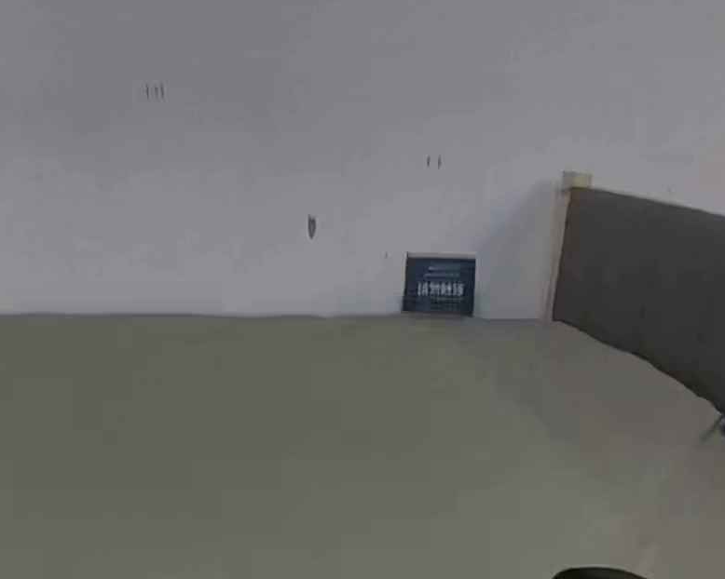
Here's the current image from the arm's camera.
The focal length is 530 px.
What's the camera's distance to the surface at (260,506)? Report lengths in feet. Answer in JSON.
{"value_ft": 1.6}
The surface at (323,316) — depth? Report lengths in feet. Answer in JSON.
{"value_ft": 4.0}
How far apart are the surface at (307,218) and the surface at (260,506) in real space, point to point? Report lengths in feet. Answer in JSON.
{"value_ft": 2.5}
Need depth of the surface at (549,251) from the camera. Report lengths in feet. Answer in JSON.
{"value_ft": 4.3}
